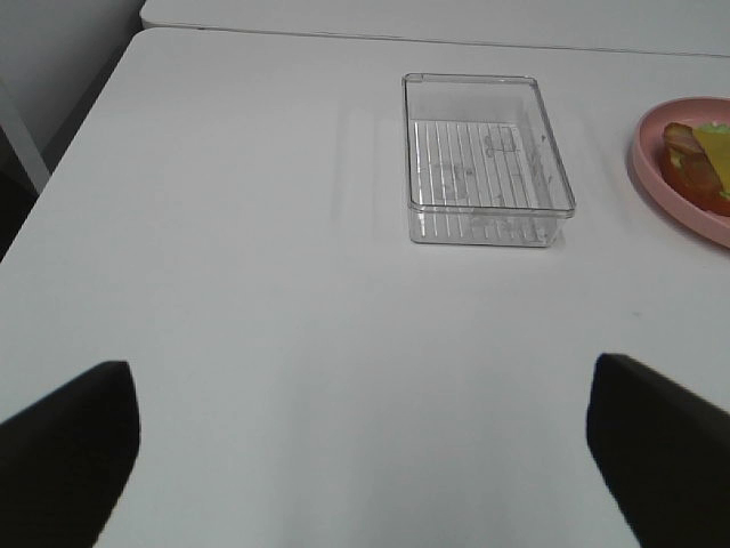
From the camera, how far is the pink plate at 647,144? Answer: 54.7 cm
